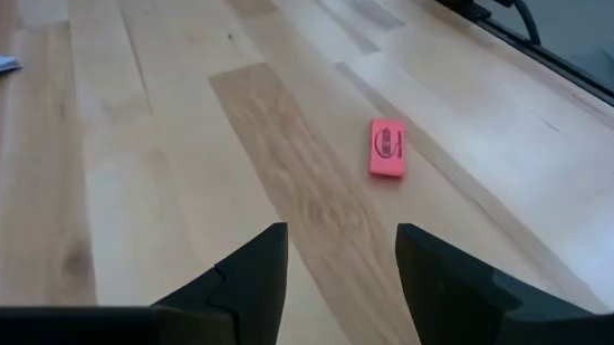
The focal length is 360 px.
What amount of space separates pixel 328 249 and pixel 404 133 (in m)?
0.085

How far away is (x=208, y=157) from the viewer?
20.8 cm

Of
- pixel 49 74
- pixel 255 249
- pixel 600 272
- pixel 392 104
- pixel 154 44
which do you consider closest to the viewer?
pixel 255 249

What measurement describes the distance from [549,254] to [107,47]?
334 mm

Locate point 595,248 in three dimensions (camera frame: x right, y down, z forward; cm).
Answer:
(13.6, 3.6, 16.6)

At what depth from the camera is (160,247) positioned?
17.0 cm

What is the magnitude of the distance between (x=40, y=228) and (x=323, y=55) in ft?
0.700

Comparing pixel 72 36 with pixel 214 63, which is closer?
pixel 214 63

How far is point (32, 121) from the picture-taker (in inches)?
9.17

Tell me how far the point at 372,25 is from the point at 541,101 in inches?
5.89

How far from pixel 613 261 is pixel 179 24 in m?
0.345

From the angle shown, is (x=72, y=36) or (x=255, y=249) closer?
(x=255, y=249)

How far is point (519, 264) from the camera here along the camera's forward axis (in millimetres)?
161

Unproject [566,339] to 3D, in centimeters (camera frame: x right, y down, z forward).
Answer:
(3.3, 2.1, 4.4)

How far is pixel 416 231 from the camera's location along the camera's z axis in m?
0.098

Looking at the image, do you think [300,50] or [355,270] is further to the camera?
[300,50]

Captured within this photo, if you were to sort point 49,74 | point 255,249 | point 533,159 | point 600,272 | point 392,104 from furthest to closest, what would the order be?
point 49,74, point 392,104, point 533,159, point 600,272, point 255,249

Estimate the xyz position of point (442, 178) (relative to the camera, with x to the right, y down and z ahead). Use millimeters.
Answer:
(74, 3, 196)

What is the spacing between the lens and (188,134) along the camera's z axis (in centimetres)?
22.2

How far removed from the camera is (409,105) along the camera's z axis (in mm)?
238

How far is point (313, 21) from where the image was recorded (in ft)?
1.049

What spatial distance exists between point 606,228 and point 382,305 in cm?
12.1

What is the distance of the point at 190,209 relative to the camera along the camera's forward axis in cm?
18.4
